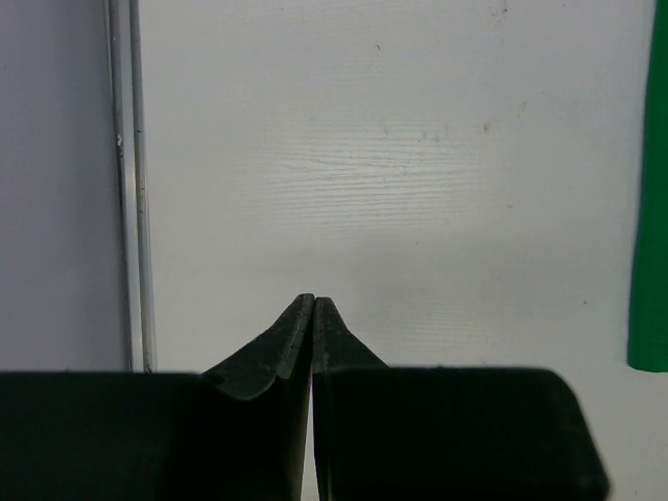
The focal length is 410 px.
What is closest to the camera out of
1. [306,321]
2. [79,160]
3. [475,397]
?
[475,397]

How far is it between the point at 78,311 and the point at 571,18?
1.478 ft

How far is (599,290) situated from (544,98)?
0.494 feet

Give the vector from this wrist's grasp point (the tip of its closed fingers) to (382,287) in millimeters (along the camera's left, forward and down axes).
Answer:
(-48, 178, 7)

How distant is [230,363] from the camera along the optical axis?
85 millimetres

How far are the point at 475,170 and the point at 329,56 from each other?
14.3 centimetres

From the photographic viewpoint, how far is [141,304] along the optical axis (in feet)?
1.21

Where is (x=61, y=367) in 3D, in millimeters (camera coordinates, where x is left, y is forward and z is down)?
(217, 326, 90)

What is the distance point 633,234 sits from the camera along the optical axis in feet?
0.99

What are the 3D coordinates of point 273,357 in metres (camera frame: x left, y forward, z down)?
(0.012, 0.088, 0.022)

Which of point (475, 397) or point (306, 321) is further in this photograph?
point (306, 321)

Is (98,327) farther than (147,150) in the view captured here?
Yes

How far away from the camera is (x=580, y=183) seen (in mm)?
302

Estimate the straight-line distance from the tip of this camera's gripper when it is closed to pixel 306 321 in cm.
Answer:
3.5

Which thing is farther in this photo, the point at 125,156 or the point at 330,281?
the point at 125,156

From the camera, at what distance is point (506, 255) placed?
1.027 feet

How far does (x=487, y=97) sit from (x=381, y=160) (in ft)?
0.30

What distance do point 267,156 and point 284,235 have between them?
6.5 cm

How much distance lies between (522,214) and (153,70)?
31.8cm

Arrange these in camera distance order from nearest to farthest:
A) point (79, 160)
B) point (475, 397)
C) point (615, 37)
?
1. point (475, 397)
2. point (615, 37)
3. point (79, 160)

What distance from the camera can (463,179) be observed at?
312mm

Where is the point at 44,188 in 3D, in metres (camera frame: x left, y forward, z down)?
(0.221, 0.312, -0.053)

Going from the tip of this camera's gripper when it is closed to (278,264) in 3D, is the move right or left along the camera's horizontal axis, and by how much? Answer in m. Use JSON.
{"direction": "left", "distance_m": 0.037}

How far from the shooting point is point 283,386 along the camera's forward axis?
0.217 feet

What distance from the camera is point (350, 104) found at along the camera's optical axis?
317 millimetres

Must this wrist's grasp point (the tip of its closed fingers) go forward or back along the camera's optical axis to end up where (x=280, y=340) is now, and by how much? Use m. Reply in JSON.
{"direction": "back", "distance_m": 0.051}

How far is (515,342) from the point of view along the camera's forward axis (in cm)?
31.8
